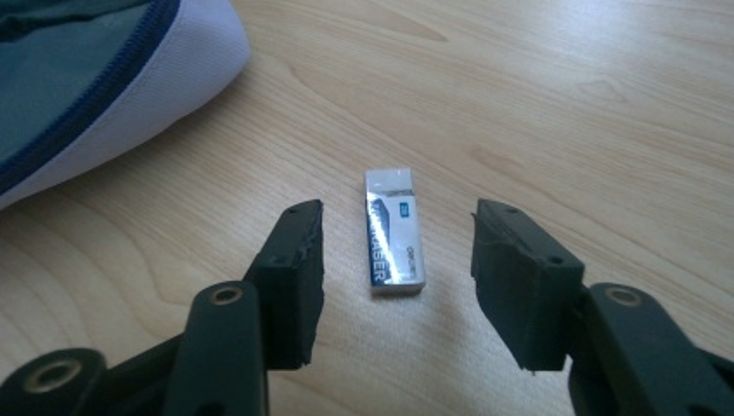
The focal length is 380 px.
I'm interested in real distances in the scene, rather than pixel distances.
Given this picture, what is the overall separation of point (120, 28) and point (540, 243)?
0.665 feet

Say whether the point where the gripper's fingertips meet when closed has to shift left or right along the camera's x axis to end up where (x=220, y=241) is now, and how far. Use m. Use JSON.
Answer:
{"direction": "left", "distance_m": 0.063}

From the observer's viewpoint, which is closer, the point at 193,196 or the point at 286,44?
the point at 193,196

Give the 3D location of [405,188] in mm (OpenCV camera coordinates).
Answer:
(14, -7, 135)

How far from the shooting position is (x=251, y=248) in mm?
138

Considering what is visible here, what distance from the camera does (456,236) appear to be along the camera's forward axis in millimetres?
139

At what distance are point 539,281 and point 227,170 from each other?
12.4 cm

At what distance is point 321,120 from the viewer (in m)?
0.162

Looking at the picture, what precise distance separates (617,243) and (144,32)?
0.175 meters

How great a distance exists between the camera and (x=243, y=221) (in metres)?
0.142

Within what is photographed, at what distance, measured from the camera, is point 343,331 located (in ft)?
0.411

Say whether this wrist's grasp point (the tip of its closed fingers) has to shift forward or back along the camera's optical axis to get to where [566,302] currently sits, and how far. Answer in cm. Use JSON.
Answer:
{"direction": "back", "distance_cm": 4.3}

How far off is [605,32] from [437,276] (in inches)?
5.96

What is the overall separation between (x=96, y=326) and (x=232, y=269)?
0.158 ft

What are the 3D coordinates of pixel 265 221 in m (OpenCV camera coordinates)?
(-0.038, 0.005, 0.142)

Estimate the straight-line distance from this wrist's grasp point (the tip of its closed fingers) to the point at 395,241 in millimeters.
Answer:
15

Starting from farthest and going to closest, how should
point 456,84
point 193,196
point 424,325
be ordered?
point 456,84 → point 193,196 → point 424,325

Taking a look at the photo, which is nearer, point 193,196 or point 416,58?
point 193,196

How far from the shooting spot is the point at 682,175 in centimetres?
14.9

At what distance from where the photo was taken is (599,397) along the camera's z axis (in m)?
0.062

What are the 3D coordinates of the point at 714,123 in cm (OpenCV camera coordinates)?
(14.7, -3.5, 15.9)

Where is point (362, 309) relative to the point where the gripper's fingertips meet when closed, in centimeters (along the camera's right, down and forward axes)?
(-1.0, 2.8, 1.6)

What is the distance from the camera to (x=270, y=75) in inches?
6.80

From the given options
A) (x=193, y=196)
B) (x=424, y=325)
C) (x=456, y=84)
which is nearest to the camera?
(x=424, y=325)

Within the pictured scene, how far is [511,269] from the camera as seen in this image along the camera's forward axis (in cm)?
7.8

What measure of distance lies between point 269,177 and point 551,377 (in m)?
0.122
